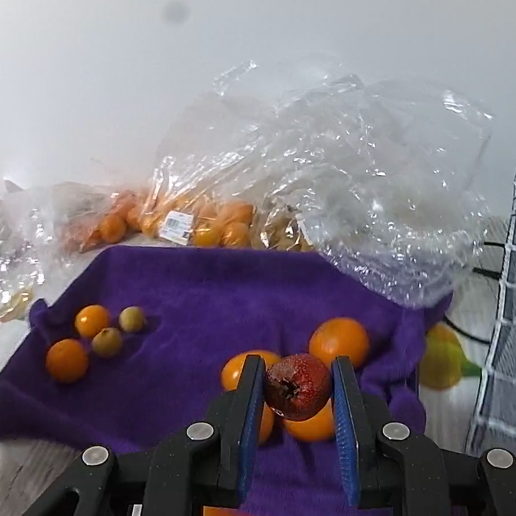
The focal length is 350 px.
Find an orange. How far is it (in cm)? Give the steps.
Pixel: (339, 337)
Edges: (310, 340), (368, 344)
Apparent span = sqrt((368 - 310)^2 + (344 - 340)^2) = 58 px
Physical span ≈ 4.1 cm
Distance from the camera = focal length * physical span / apparent span = 350 * 4.1 / 58 = 24.7 cm
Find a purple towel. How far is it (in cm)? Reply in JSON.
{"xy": [214, 304], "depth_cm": 31.5}
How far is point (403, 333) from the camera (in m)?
0.233
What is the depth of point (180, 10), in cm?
33.7
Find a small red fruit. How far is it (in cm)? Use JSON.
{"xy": [298, 383], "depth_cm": 10.7}
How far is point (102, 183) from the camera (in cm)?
52.4
